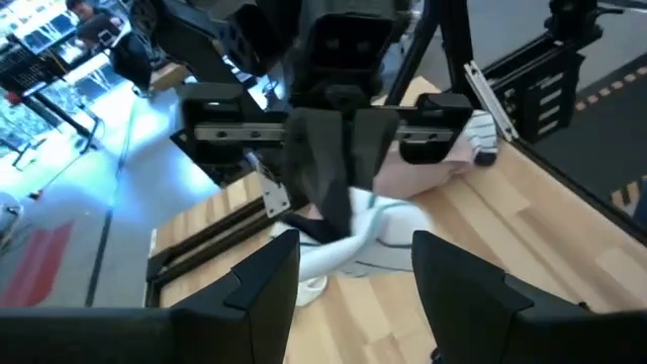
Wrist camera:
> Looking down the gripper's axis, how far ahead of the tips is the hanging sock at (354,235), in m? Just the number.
0.043
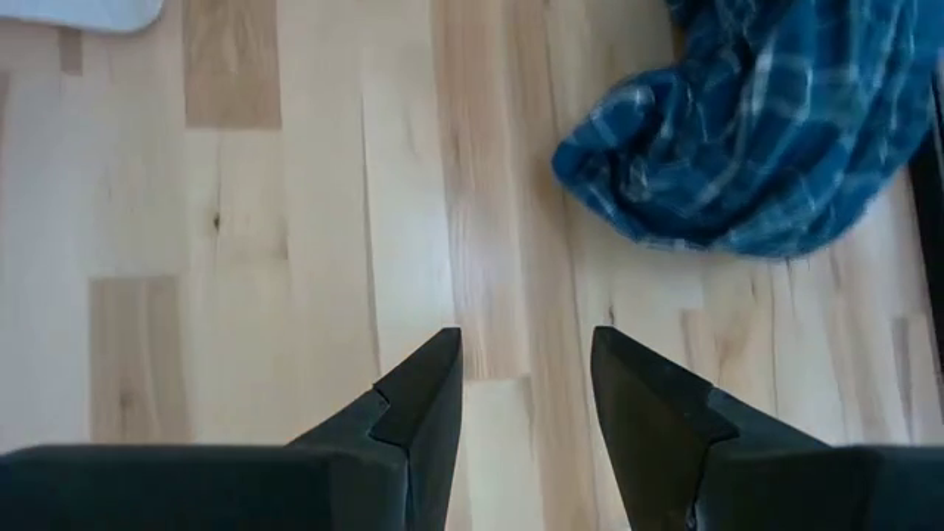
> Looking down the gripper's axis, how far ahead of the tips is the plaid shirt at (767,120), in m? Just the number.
0.129
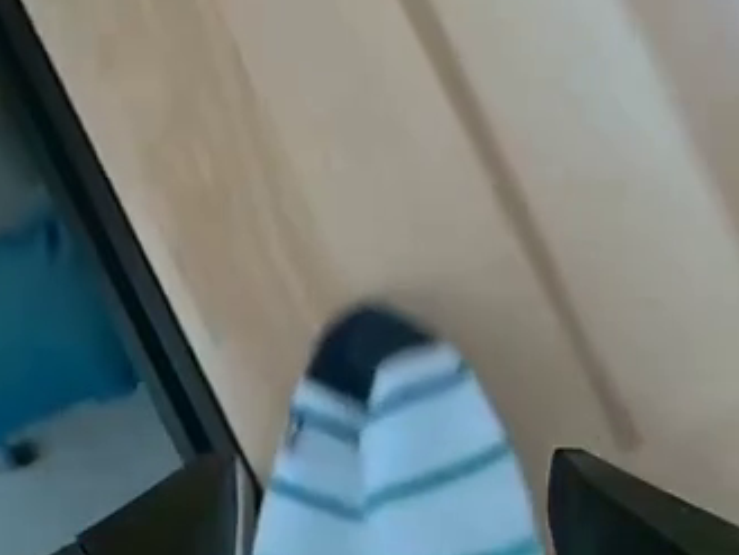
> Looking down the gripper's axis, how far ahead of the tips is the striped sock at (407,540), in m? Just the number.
0.043
